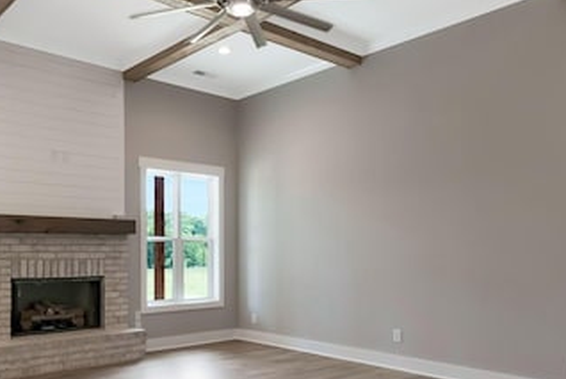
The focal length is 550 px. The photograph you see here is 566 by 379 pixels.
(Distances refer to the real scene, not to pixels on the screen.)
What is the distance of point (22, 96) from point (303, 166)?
3232mm

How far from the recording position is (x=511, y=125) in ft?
16.4

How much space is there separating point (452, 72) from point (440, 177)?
98 centimetres

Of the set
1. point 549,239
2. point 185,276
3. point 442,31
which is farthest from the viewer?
point 185,276

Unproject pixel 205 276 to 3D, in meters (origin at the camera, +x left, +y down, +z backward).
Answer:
(1.06, 1.19, -7.22)

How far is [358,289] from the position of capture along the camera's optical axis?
5988mm

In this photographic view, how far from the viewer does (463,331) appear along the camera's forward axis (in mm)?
5101

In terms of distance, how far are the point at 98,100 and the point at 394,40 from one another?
10.7ft

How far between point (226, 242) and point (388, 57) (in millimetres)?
3090

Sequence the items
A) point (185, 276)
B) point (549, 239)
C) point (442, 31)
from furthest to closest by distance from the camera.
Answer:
point (185, 276), point (442, 31), point (549, 239)

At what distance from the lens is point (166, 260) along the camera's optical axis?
687cm

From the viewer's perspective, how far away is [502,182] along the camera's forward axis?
16.5 ft

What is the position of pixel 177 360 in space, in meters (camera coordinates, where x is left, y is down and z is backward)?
(1.18, 1.89, -5.78)

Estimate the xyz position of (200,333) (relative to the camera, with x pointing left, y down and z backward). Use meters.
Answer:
(1.09, 1.88, -6.86)

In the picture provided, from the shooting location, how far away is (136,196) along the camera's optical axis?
6.45 meters

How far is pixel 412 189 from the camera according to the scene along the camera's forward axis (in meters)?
5.66

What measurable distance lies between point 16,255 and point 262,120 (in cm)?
350

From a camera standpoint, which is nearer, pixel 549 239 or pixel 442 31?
pixel 549 239

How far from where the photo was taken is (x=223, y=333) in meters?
7.14

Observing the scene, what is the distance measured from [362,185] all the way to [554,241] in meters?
2.03

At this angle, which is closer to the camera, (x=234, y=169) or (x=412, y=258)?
(x=412, y=258)

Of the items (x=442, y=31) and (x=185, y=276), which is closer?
(x=442, y=31)

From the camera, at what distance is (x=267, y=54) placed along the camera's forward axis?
6266 millimetres
